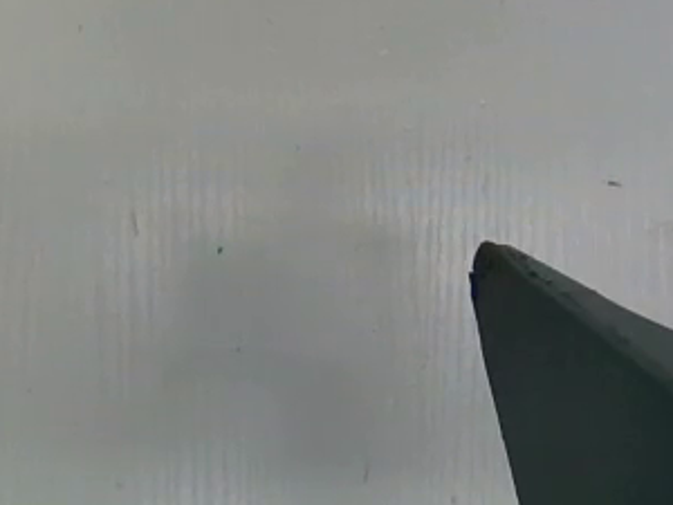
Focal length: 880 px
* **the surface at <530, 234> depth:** 30.8 cm
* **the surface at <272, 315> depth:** 30.0 cm
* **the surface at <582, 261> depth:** 30.9 cm
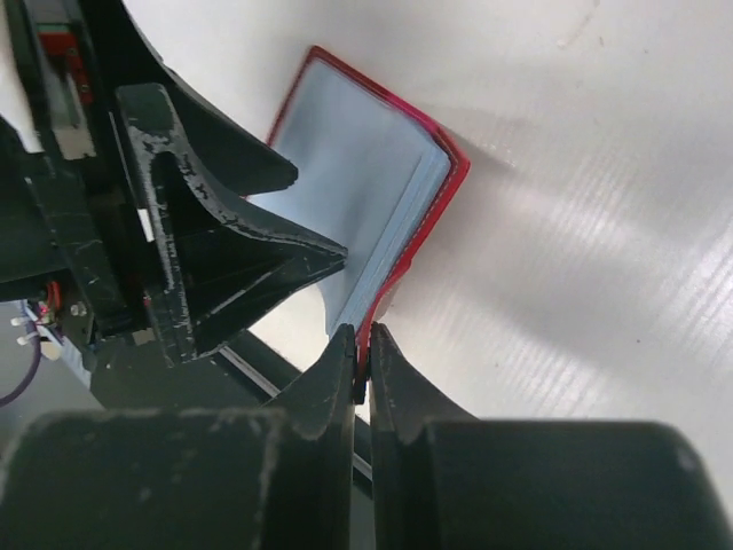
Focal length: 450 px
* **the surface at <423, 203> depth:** 18.2 cm
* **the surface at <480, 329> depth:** 21.0 cm
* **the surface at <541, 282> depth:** 19.3 cm
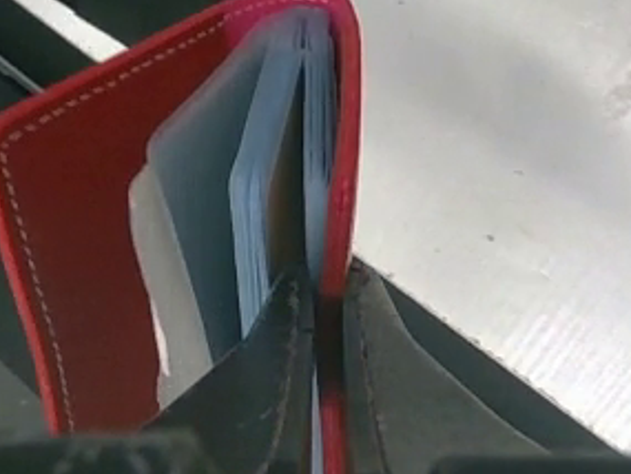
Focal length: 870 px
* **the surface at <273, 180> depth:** 14.1 cm
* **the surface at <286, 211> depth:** 14.6 cm
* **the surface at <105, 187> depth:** 15.7 cm
